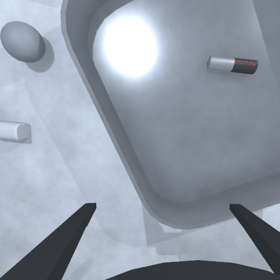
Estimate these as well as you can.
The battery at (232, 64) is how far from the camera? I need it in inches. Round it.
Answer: 7 inches.
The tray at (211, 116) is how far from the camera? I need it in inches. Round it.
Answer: 8 inches.
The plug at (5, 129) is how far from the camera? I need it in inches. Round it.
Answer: 9 inches.
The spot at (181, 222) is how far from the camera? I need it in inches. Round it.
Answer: 8 inches.
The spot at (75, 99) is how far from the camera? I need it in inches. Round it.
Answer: 9 inches.
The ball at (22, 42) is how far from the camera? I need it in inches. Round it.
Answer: 7 inches.
